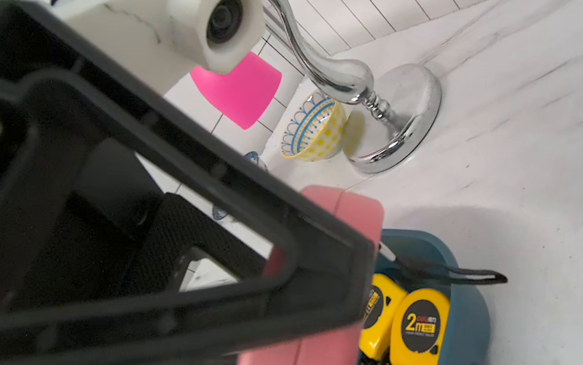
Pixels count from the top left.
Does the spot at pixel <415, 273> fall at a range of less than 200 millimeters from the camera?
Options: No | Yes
No
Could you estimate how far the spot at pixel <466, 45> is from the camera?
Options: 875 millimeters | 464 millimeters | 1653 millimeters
464 millimeters
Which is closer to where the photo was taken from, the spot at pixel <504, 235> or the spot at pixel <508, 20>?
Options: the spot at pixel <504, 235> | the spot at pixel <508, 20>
the spot at pixel <504, 235>
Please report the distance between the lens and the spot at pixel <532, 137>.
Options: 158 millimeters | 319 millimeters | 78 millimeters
319 millimeters
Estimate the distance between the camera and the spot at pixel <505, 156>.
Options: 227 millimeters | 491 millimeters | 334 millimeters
334 millimeters
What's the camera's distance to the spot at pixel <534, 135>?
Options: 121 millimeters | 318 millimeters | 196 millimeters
318 millimeters
